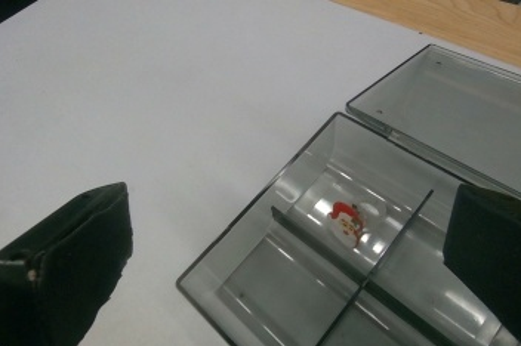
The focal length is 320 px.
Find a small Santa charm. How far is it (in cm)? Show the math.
Location: (345, 219)
Edge pixels: (339, 240), (351, 204)
Size in pixels = sqrt((351 - 339)^2 + (240 - 204)^2) = 38 px
True size: about 2.2 cm
Distance = focal length * true size / size in pixels = 320 * 2.2 / 38 = 18.5 cm
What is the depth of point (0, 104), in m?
0.299
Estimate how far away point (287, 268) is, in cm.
18.3
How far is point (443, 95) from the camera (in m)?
0.226
